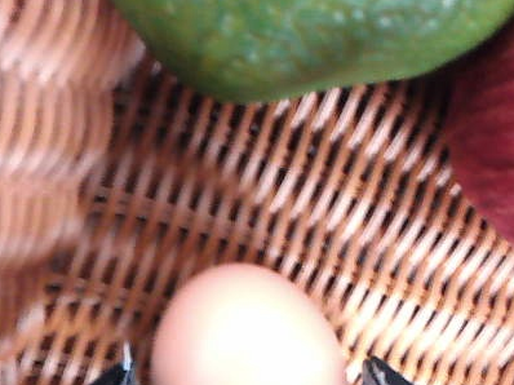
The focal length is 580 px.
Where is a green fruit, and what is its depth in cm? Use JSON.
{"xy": [257, 13], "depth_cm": 8.9}
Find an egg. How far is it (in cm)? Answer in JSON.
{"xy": [248, 384], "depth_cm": 11.7}
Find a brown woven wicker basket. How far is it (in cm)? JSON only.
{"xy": [25, 207], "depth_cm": 11.6}
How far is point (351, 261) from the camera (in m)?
0.16
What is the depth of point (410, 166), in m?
0.15
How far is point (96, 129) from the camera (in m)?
0.13
